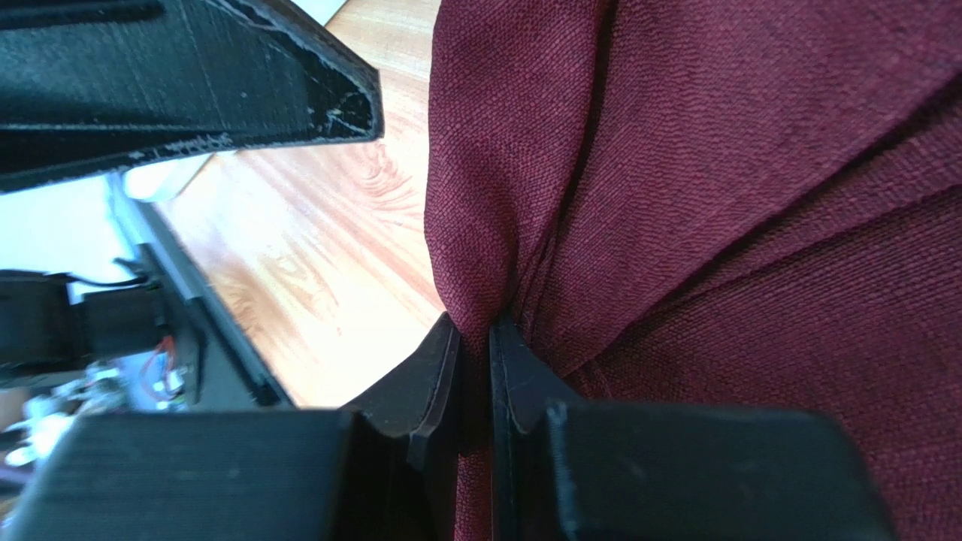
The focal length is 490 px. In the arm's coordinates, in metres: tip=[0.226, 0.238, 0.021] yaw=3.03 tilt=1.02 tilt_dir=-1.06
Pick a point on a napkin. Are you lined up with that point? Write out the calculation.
Napkin: at (734, 225)
Spot straight below the gripper: (499, 318)
Offset right in the picture ≈ 0.072 m
Offset up in the picture ≈ 0.030 m
Picture right, in the arm's axes = (cos(yaw), sin(yaw)) = (cos(3.03), sin(3.03)) = (-0.994, 0.111)
Picture up, in the arm's axes = (-sin(yaw), cos(yaw)) = (-0.111, -0.994)
Move = offset right × picture right + offset up × picture up = 0.072 × (-0.994, 0.111) + 0.030 × (-0.111, -0.994) = (-0.075, -0.022) m
Target = tip + move = (0.226, 0.238) + (-0.075, -0.022) = (0.151, 0.216) m
Distance to move = √((-0.075)² + (-0.022)²) = 0.078 m
Lined up (within 0.02 m)? 0.078 ≥ 0.02, so no
